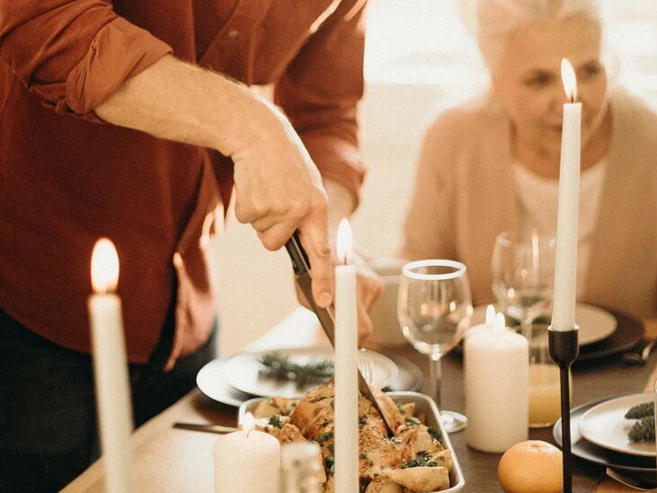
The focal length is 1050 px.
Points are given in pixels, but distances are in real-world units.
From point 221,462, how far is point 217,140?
34cm

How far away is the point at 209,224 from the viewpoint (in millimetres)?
1638

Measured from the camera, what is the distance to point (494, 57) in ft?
7.32

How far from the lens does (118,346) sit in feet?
1.42

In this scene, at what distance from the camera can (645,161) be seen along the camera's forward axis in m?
2.29

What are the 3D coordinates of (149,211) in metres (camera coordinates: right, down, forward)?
(-0.26, -0.05, 1.49)

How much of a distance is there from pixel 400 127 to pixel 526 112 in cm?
108

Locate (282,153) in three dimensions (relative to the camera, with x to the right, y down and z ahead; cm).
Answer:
(-5, -10, 110)

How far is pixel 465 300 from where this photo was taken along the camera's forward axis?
1350 mm

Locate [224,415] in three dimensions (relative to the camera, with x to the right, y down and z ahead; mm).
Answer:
(-136, 222, 1377)

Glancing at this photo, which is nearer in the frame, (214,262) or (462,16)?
(462,16)

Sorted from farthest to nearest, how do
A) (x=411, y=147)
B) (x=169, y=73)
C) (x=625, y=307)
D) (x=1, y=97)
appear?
(x=411, y=147) > (x=625, y=307) > (x=1, y=97) > (x=169, y=73)

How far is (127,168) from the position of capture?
4.80 feet

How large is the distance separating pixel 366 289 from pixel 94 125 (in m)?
0.45

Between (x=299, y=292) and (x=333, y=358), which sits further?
(x=333, y=358)

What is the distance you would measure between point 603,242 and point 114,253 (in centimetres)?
193

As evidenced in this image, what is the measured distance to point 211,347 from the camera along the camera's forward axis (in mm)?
1710

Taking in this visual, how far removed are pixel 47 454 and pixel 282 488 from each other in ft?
1.96

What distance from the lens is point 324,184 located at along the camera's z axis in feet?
5.24

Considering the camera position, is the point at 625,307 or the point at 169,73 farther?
the point at 625,307

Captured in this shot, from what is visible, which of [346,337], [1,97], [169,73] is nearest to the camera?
[346,337]

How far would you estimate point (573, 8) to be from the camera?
2.16m

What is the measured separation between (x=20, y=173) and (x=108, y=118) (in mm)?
381
